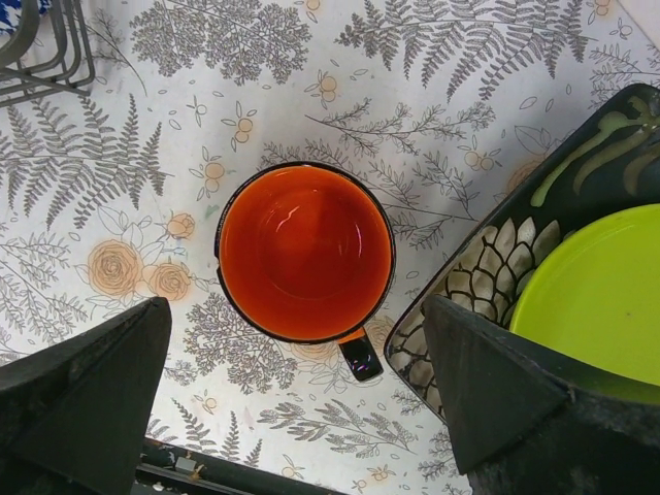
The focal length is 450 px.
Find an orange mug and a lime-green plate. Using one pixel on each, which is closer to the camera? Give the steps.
Orange mug: at (304, 239), depth ~ 29.3 cm
Lime-green plate: at (626, 299), depth ~ 22.6 cm
Compare the depths: 22.6 < 29.3
Closer: lime-green plate
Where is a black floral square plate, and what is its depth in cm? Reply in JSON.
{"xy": [645, 155], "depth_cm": 22.0}
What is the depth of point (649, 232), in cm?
21.5
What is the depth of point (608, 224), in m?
0.22
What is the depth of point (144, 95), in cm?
30.1
